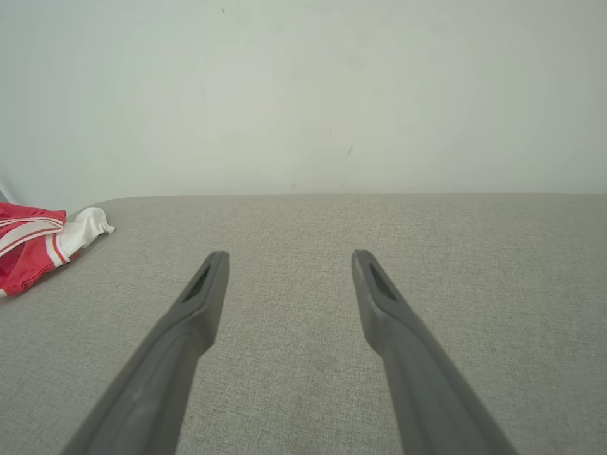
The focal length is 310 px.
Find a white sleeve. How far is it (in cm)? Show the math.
Pixel: (79, 232)
Edge pixels: (60, 242), (105, 217)
Size in pixels = √((105 − 60)² + (242 − 217)²) = 51 px
True size ≈ 6.3 cm
Distance = focal length × true size ÷ size in pixels = 310 × 6.3 ÷ 51 = 38.3 cm
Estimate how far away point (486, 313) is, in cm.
22.4
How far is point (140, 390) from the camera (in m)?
0.062
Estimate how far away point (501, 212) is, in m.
0.326
